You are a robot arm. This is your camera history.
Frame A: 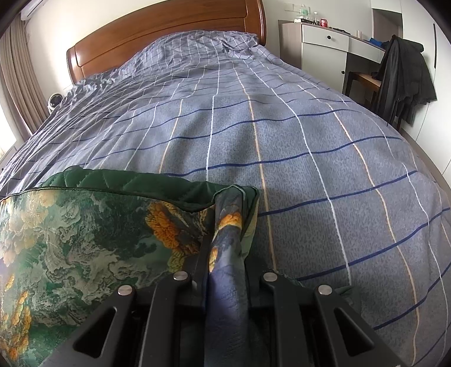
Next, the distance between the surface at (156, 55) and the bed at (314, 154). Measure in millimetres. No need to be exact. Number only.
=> 1148
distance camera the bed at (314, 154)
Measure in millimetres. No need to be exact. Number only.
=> 140
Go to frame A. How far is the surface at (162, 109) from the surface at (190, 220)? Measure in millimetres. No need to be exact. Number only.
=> 227
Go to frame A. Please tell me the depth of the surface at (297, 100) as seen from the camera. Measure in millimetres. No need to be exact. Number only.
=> 217
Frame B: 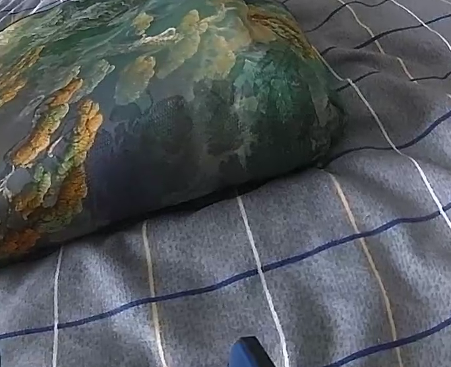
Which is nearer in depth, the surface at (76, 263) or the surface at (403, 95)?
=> surface at (76, 263)
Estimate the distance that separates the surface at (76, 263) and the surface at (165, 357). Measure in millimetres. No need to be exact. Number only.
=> 64
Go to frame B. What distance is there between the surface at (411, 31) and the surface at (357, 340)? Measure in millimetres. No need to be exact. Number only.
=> 232
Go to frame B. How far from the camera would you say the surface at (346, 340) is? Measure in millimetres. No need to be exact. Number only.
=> 125
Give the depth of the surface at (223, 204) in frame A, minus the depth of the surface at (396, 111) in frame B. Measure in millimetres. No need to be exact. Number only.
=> -89
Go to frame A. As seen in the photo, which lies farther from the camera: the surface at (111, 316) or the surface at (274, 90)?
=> surface at (274, 90)
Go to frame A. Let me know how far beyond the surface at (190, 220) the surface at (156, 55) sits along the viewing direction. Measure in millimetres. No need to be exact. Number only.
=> 730
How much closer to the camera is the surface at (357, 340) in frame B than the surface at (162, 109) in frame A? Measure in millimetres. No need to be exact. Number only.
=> 143
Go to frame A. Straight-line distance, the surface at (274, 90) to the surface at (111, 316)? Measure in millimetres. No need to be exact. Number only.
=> 335
